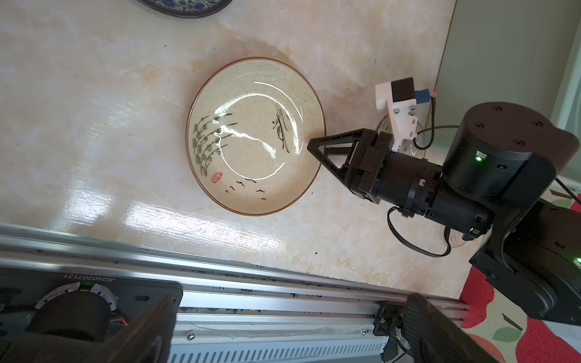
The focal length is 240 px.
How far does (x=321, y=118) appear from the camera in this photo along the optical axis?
34.0cm

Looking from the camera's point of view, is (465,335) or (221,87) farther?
(221,87)

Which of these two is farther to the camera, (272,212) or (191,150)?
(272,212)

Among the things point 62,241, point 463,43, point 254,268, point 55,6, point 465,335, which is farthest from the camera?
point 463,43

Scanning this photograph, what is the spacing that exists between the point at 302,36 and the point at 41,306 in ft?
1.314

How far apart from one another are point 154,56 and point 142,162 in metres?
0.106

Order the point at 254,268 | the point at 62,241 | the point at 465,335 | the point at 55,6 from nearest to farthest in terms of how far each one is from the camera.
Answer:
the point at 465,335, the point at 55,6, the point at 62,241, the point at 254,268

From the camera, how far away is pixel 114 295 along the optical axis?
269 millimetres

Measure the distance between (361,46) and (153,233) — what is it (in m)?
0.377

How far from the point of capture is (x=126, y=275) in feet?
0.907

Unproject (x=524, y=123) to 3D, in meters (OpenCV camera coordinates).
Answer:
(0.174, -0.041, 0.174)

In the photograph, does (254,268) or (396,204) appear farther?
(254,268)

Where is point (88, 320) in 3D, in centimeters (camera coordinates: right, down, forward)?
(-19.2, 12.2, 23.1)

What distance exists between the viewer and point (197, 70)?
264mm

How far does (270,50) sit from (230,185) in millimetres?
171

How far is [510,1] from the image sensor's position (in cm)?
34.7

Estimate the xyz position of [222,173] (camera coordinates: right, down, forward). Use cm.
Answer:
(-8.7, -1.1, 30.1)

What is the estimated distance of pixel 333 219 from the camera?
406 mm

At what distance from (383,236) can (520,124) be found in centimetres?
33.4

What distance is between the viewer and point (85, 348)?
195 millimetres

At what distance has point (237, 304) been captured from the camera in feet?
1.181

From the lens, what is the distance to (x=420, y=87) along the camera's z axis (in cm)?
43.6
